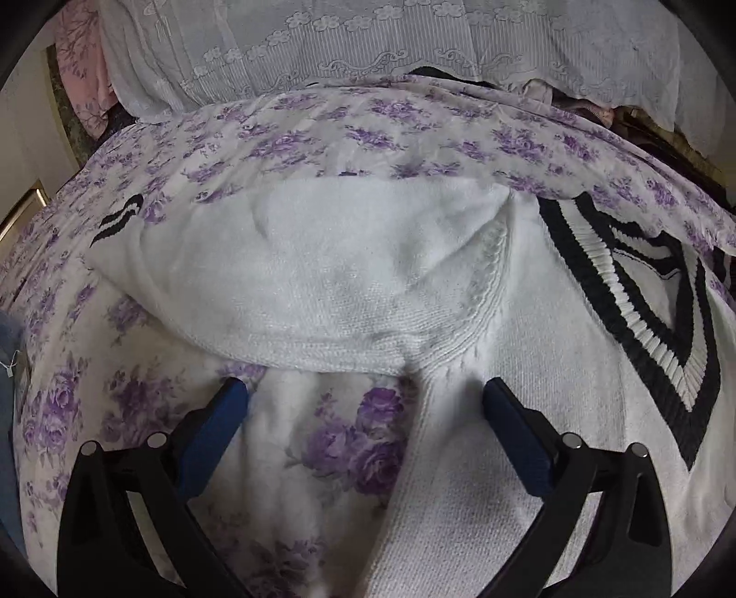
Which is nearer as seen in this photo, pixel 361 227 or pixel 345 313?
pixel 345 313

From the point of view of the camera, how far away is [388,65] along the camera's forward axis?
400 millimetres

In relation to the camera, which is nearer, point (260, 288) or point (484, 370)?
point (484, 370)

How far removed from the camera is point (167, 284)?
128 millimetres

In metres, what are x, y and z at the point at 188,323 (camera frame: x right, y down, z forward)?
(-0.080, 0.010, 0.111)

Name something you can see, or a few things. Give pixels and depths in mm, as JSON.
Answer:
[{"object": "white sweater", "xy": [529, 368], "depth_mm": 104}]

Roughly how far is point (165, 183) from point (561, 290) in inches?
13.48

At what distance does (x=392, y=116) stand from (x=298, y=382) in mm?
311

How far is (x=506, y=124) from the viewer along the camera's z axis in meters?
0.274

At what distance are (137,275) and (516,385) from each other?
188mm

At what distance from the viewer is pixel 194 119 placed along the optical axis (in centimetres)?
40.9

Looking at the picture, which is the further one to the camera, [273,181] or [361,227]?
[273,181]

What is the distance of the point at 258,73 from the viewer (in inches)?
16.98

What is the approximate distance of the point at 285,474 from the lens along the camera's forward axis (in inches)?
3.52

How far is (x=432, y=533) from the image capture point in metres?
0.068

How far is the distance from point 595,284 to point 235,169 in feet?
0.964

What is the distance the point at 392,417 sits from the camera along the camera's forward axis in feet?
0.336

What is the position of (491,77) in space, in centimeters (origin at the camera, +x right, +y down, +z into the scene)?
(23.7, -41.7, 36.3)
